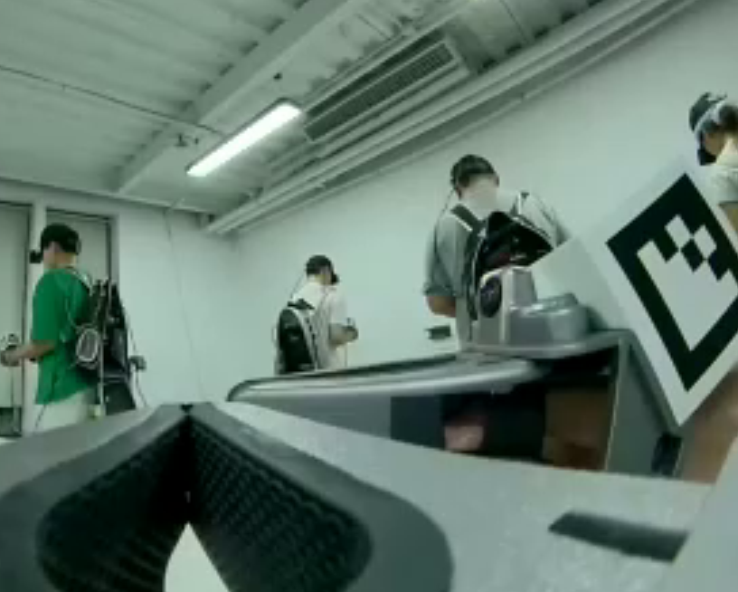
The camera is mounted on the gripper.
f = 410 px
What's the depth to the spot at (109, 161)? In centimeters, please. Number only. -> 302.0
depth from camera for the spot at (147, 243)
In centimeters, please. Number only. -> 376.3
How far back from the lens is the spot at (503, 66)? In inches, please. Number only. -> 109.0
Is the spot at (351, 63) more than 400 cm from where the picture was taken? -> No.
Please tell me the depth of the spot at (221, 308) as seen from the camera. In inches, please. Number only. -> 175.8
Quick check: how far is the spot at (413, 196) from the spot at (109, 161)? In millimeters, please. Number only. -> 2773
